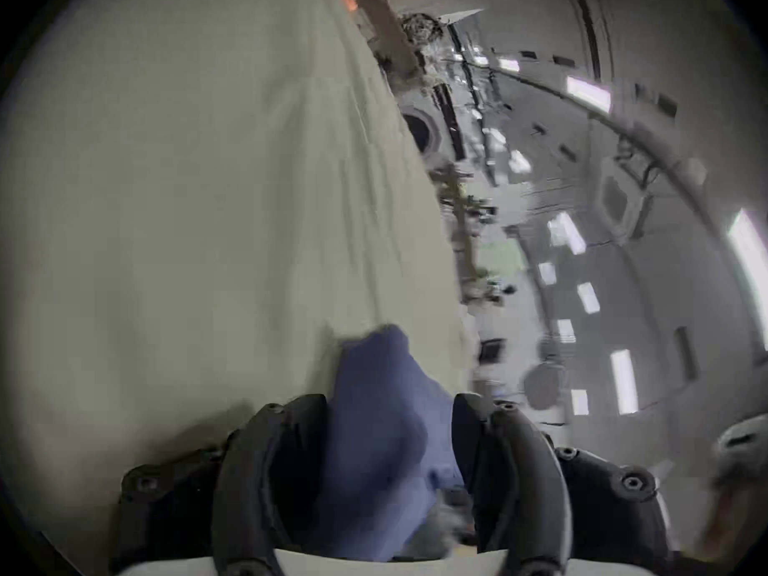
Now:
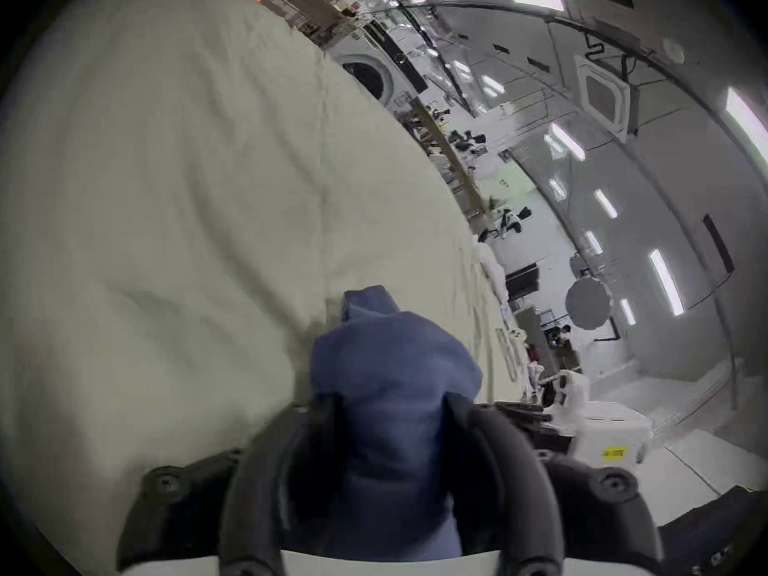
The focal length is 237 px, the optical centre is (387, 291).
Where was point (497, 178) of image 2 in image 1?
[495, 250]
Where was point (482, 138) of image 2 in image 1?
[494, 210]
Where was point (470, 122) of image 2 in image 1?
[488, 190]
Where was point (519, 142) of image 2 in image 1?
[526, 222]
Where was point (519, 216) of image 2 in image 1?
[504, 291]
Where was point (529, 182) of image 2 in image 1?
[524, 261]
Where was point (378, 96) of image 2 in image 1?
[421, 150]
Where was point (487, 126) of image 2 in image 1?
[502, 199]
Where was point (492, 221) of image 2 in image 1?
[478, 289]
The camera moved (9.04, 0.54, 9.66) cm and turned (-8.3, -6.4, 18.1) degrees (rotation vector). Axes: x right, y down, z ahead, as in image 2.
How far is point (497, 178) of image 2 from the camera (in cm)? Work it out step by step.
Match in image 1: (495, 250)
Lens distortion: too large to triangulate
Depth ≈ 483.9 cm
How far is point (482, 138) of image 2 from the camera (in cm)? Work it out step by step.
Match in image 1: (494, 210)
Lens distortion: too large to triangulate
Depth ≈ 368.8 cm
